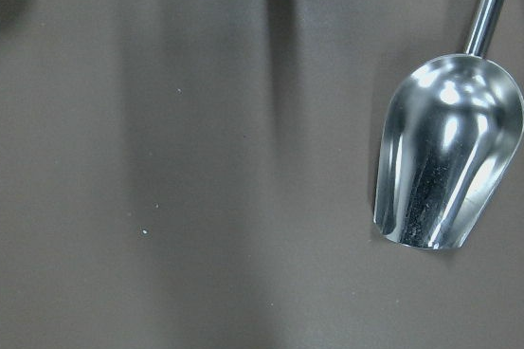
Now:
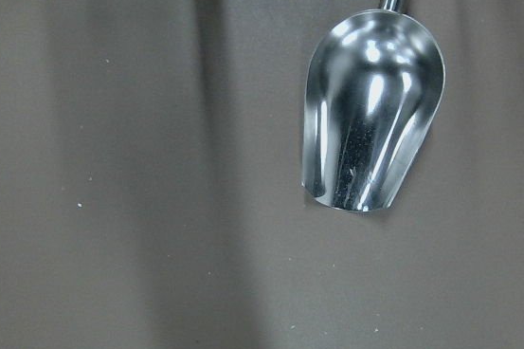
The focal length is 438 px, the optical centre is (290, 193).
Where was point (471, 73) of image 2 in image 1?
out of view
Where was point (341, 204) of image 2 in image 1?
[407, 240]
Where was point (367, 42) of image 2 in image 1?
[445, 83]
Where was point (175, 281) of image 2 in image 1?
[237, 311]
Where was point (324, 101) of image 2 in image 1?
[400, 139]
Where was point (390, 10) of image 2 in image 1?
[472, 55]
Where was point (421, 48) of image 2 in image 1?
[500, 92]
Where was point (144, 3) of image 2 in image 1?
[218, 34]
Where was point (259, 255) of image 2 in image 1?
[322, 288]
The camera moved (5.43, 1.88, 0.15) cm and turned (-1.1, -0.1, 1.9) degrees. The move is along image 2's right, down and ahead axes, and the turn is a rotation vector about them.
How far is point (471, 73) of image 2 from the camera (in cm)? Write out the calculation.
In image 1: out of view, so can't triangulate
Depth by eye ≈ 34.0 cm
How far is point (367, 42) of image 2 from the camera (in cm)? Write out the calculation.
In image 1: (445, 83)
Lens distortion: small
Without the rotation = (445, 83) rotated by (1.1, 0.1, -1.9) degrees = (443, 69)
Disparity in x = 443 - 367 = 76 px
Pixels from centre = 443 - 290 = 153 px
Depth = (focal length · move right - pixels from centre · move ahead) / disparity = (438 · 5.43 - 153 · 0.15) / 76 = (2378.34 - 22.95) / 76 = 2355.39 / 76 = 31.0 cm
